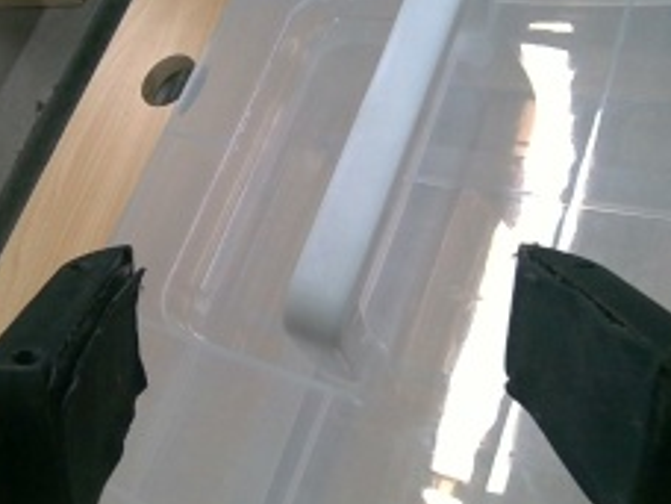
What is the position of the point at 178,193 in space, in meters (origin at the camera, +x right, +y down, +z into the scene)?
(-0.110, -0.041, 0.435)

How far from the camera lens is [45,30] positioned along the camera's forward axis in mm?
1607

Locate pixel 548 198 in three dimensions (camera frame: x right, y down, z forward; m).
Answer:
(0.111, -0.028, 0.352)

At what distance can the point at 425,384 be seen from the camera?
33.3 centimetres

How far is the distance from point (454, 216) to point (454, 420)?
0.11 meters

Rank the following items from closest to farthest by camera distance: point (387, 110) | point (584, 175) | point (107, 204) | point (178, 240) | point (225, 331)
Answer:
point (387, 110)
point (584, 175)
point (225, 331)
point (178, 240)
point (107, 204)

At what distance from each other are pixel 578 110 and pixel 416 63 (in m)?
0.26

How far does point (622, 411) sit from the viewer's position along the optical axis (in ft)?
0.26

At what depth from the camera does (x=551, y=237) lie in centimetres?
34.2

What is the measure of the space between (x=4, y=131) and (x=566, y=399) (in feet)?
5.48

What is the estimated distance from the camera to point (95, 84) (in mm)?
519

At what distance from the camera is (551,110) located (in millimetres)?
372

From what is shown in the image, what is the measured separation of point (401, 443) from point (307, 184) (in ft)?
0.54

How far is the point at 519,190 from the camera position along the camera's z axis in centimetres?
36.0

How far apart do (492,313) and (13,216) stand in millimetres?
1311

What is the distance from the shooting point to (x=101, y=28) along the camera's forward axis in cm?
153.3

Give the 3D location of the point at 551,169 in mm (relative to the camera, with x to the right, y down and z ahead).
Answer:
(115, -44, 358)

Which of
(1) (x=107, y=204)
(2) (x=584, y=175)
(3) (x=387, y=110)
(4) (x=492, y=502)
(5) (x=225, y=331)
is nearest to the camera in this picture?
(3) (x=387, y=110)

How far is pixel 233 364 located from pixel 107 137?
0.23 meters

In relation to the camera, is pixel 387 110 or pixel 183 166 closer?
pixel 387 110

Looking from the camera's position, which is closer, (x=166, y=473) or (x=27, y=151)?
(x=166, y=473)

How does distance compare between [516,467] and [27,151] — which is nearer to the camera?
[516,467]

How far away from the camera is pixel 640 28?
14.77 inches
